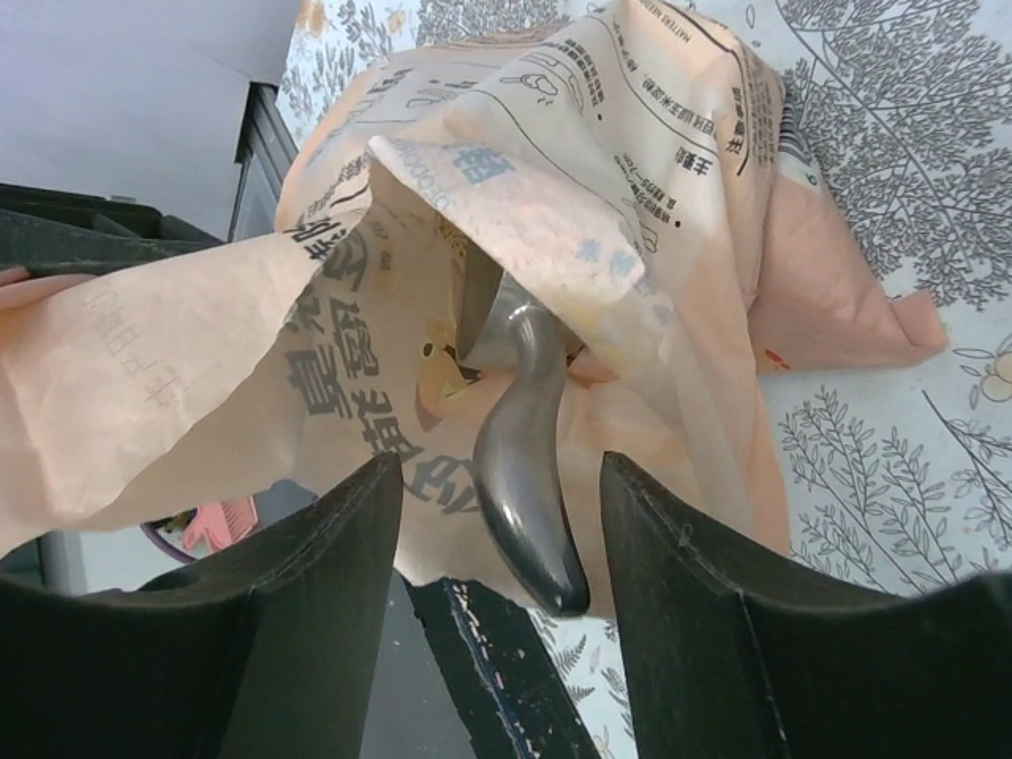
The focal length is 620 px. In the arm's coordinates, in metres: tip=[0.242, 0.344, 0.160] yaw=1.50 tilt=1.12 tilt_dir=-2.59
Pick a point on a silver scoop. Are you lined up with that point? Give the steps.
Silver scoop: pixel (532, 528)
Spot straight below the gripper: (787, 422)
Gap right in the image: about 0.024 m, after correcting for the viewing angle (in raw pixels, the point is left of the landing spot)
Gap up in the image: about -0.008 m
Image right, in the arm's axes = (cos(yaw), sin(yaw)) = (cos(1.50), sin(1.50)) = (0.071, 0.997)
Image up, in the arm's axes = (-sin(yaw), cos(yaw)) = (-0.997, 0.071)
Move = gap right * image right + gap up * image up = 0.024 * (0.071, 0.997) + (-0.008) * (-0.997, 0.071) = (0.010, 0.023) m
New position = tip + move = (0.242, 0.344) + (0.010, 0.023) = (0.252, 0.367) m
Length of the move = sqrt(0.010^2 + 0.023^2) = 0.025 m
Lined up (within 0.02 m)? 0.025 >= 0.02, so no
